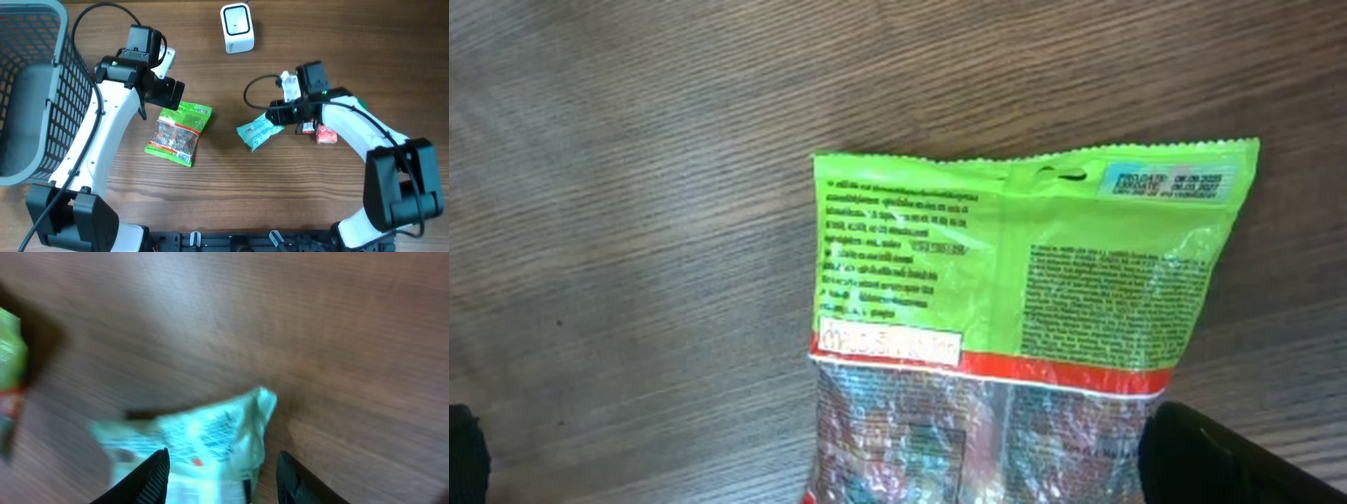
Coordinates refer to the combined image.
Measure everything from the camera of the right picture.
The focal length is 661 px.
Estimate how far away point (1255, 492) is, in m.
0.070
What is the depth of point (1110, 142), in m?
0.239
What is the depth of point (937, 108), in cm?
24.6
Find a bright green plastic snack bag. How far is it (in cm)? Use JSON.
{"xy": [980, 309], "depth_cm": 22.3}
